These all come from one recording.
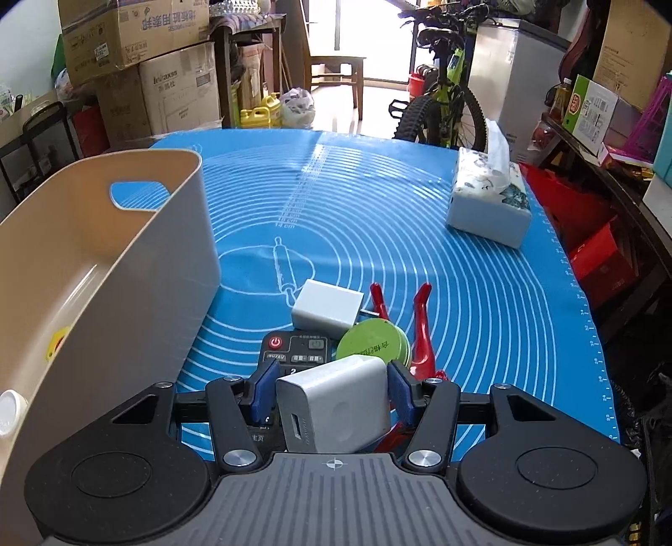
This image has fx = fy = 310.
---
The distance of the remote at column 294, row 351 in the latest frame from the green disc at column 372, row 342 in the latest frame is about 5.3 cm.
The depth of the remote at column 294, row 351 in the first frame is 21.0 cm.
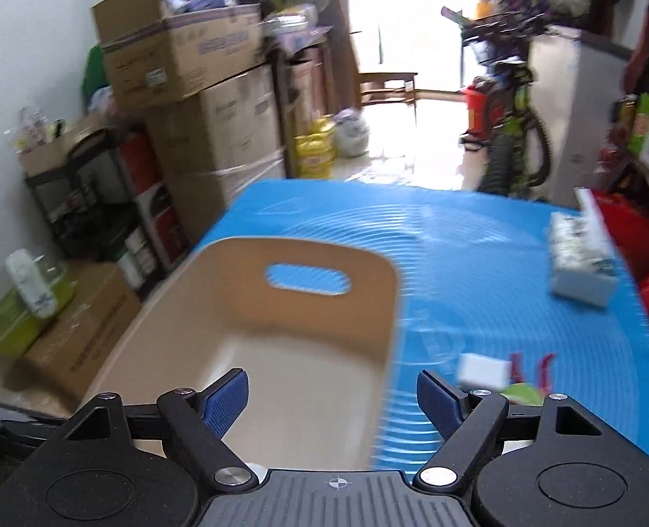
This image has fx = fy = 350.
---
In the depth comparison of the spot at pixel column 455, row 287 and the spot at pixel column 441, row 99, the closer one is the spot at pixel column 455, row 287.
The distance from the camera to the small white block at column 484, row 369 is 29.7 cm.
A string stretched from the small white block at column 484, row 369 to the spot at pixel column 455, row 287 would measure 13.7 cm.
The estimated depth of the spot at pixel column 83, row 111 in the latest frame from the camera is 107.2 cm.
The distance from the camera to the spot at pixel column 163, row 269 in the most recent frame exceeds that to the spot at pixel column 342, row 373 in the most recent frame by 87.1 cm.
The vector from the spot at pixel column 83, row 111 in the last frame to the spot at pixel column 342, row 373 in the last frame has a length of 144.8 cm.
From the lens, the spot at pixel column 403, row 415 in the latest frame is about 29.5 cm away.
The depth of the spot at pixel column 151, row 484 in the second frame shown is 4.8 cm.
